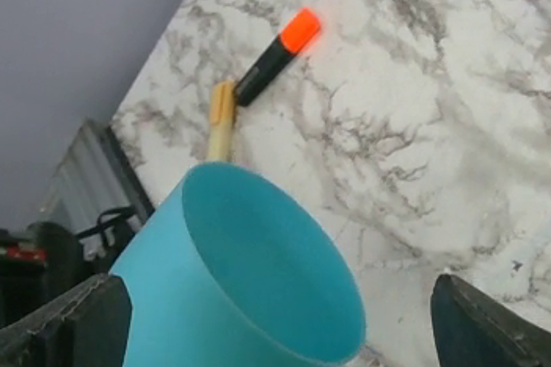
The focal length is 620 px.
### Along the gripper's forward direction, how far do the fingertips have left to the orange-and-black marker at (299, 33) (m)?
0.375 m

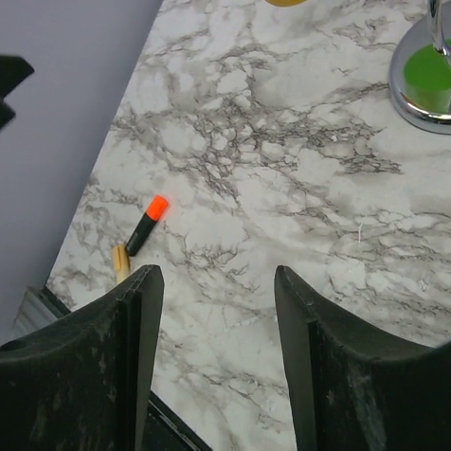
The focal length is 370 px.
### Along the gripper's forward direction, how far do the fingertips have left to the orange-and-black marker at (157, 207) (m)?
0.310 m

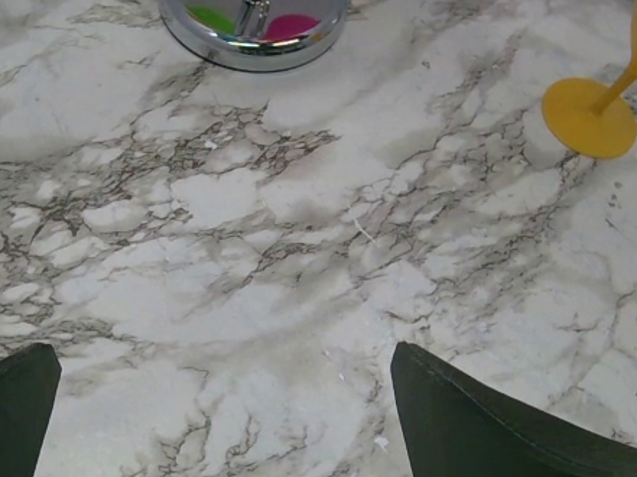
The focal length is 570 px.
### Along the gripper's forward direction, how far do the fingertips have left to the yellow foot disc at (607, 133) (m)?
0.280 m

